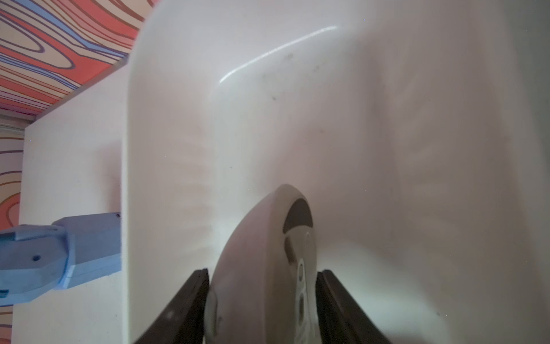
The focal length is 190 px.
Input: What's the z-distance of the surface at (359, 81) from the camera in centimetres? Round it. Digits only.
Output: 13
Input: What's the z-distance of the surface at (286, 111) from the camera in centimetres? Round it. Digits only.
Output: 15
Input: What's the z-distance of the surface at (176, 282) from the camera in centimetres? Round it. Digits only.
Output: 13
